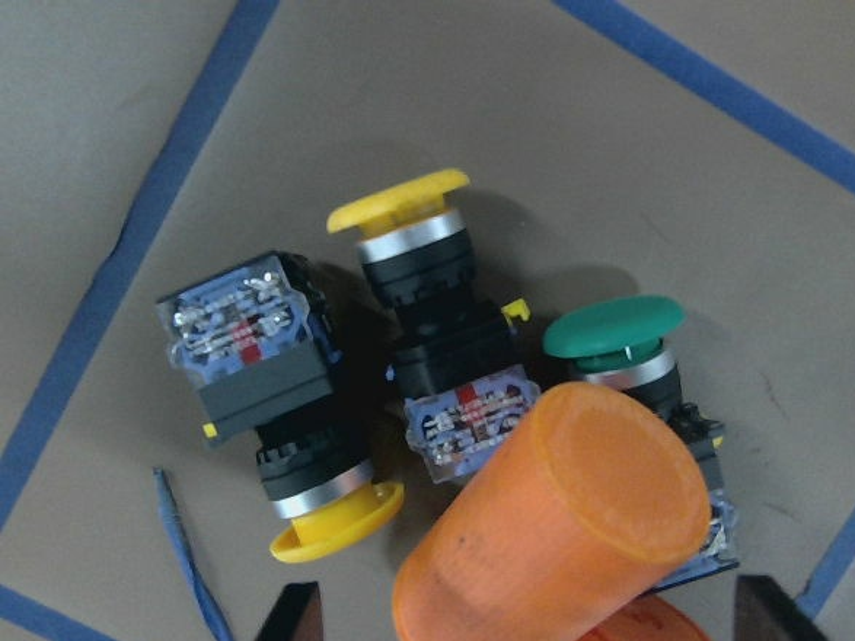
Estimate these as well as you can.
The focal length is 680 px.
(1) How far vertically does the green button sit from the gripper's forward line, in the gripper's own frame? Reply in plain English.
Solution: 60 mm up.
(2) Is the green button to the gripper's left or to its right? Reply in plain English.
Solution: right
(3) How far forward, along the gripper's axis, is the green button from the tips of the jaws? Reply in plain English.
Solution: The green button: 19 mm.
